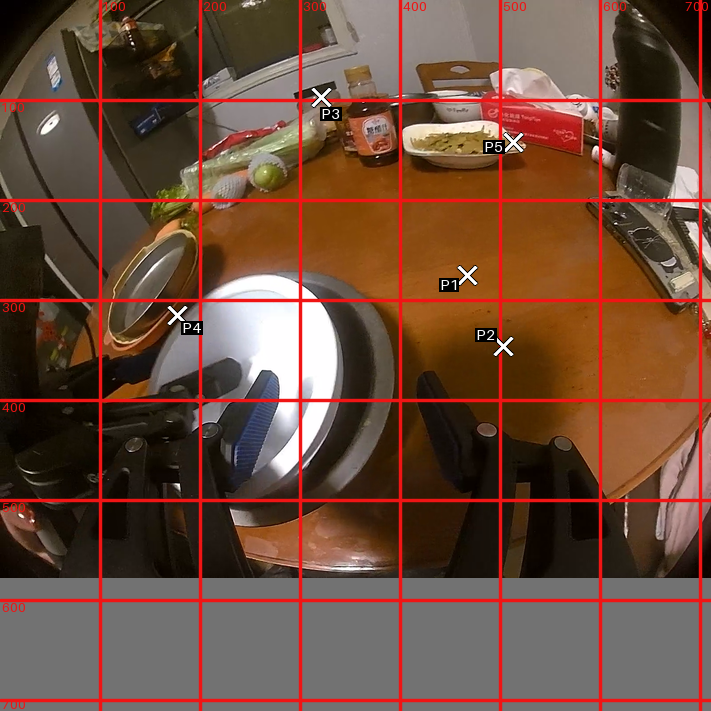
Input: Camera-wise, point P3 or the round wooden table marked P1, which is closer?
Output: round wooden table marked P1
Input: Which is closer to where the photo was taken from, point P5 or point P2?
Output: point P2
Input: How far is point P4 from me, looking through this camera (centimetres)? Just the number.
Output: 23.1
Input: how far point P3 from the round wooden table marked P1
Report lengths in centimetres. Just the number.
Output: 49.3
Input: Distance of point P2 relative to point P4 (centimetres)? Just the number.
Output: 27.5
